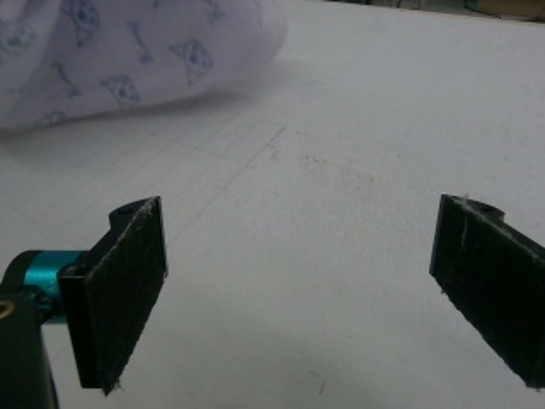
In this image, which is closer: the towel @ (96,58) or the point at (17,246)?
A) the point at (17,246) B) the towel @ (96,58)
A
In this image, which is closer: the point at (227,324) or the point at (70,225)?
A) the point at (227,324) B) the point at (70,225)
A
In this image, which is closer: the point at (501,312) or the point at (104,145)?
A) the point at (501,312) B) the point at (104,145)
A
In this image, which is closer: the point at (101,135) or the point at (121,222)?
A) the point at (121,222) B) the point at (101,135)
A
What's the distance between the towel @ (96,58) and the point at (227,324)?
A) 9.6 centimetres B) 13.5 centimetres C) 19.0 centimetres
C
How long would a straight line from the point at (104,145) to the point at (501,312) be?
A) 46.3 centimetres B) 24.3 centimetres C) 88.2 centimetres D) 168.2 centimetres
B
Give me the direct distance from the point at (17,246) to the point at (70,225).
A) 2.7 centimetres B) 4.9 centimetres C) 0.8 centimetres D) 1.5 centimetres
A
Estimate the real-world distance between the point at (101,135) and the point at (121,222).
A) 37.8 centimetres B) 20.2 centimetres
B
